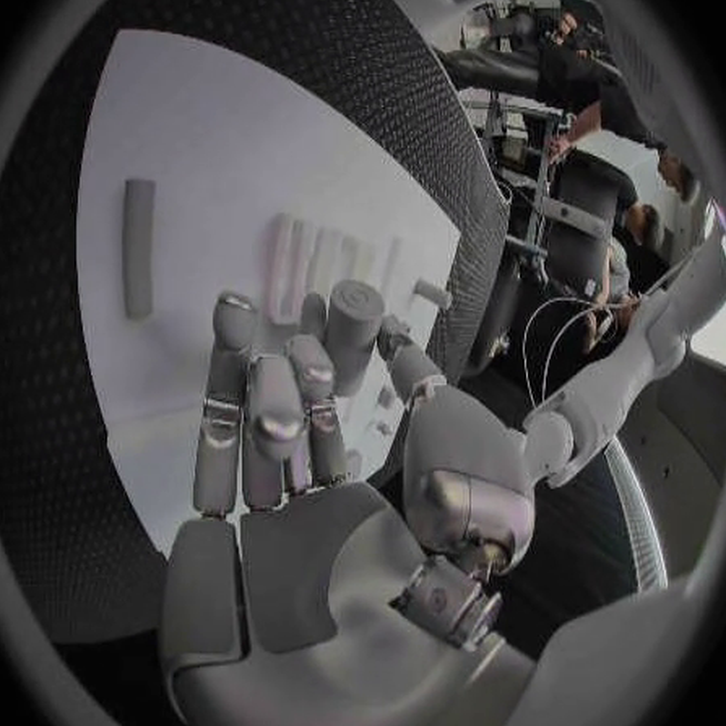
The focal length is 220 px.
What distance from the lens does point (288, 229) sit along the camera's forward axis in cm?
11.1

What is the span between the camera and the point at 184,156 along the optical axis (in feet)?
0.20

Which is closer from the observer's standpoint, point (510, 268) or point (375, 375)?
point (375, 375)

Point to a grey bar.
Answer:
(137,224)

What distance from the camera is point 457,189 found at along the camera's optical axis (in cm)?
24.5

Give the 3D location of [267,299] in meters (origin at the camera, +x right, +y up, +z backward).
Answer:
(-0.060, 0.032, -0.127)

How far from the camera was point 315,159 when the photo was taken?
110 millimetres

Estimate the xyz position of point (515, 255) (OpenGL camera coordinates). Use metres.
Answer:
(0.832, 0.457, -0.964)

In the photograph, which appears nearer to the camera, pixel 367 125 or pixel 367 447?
pixel 367 125

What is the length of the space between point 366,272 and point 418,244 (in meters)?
0.08

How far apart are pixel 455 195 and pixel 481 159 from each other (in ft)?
0.37

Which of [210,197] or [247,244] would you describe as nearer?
[210,197]

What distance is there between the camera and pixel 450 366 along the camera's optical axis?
19.81 inches

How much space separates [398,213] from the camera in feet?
0.59

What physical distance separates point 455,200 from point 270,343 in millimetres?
278

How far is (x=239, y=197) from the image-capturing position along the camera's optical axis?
0.296 ft

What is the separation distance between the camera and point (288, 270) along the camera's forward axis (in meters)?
0.12

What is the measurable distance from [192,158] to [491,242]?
53.8 centimetres
